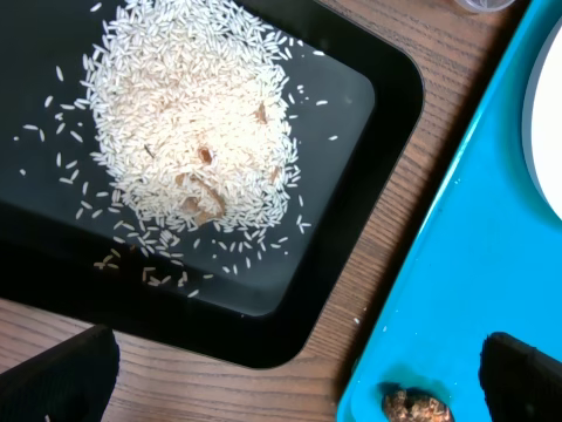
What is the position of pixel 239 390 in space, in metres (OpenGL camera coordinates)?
(-0.029, -0.126, -0.266)

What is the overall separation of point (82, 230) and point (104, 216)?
0.049 feet

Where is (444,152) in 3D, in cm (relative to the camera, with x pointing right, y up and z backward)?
(10.5, 3.7, -23.9)

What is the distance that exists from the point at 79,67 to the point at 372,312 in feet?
0.755

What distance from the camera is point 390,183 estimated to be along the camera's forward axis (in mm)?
240

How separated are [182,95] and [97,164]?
0.059m

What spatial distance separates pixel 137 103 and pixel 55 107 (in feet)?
0.135

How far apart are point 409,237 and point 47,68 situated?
9.03 inches

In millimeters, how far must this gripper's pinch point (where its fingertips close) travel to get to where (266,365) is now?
131

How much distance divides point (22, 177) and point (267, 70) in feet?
0.469

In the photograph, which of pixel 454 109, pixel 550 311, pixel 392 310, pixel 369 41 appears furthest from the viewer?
pixel 550 311

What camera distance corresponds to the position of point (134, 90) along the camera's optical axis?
202 mm

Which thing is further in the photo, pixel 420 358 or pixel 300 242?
pixel 420 358

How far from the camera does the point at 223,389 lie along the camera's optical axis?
26.4 centimetres

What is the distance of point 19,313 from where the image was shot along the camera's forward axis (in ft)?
0.758

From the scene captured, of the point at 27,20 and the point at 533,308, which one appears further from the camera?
the point at 533,308

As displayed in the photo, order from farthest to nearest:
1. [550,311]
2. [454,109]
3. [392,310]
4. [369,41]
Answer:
1. [550,311]
2. [392,310]
3. [454,109]
4. [369,41]

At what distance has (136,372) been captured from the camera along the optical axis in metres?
0.251

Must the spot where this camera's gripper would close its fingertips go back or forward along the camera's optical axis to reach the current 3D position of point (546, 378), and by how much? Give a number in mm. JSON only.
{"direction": "back", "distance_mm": 26}

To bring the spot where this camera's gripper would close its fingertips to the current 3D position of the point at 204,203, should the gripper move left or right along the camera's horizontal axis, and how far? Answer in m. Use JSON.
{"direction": "left", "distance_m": 0.048}

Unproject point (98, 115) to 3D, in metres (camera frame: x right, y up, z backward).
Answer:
(-0.095, 0.050, -0.204)

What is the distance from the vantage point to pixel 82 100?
0.661 ft

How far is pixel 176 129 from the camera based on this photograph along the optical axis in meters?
0.209

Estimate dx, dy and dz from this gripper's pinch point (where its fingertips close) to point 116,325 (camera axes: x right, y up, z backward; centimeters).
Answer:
(-8.7, -2.4, -10.2)

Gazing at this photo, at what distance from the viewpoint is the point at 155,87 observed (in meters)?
0.202

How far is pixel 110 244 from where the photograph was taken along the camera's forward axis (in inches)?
8.84

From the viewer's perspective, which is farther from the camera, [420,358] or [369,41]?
[420,358]
